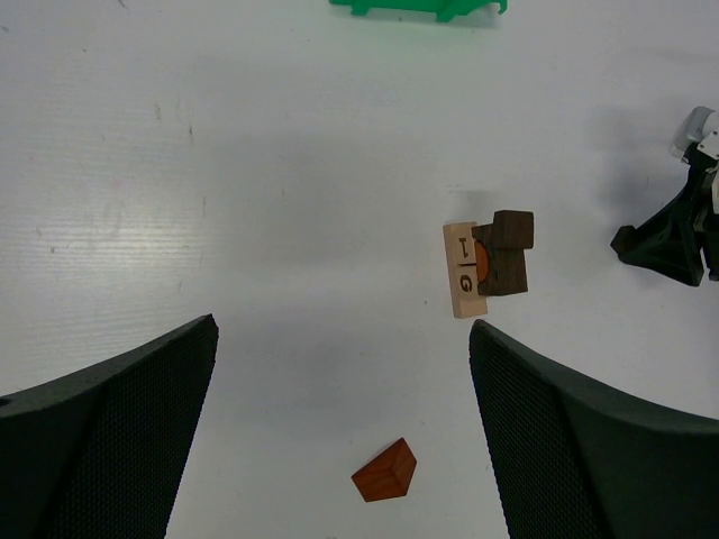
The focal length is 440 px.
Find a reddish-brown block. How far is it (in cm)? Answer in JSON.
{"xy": [385, 477], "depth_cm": 37.2}
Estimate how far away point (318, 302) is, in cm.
37.8
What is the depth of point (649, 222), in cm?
46.9
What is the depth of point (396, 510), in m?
0.398
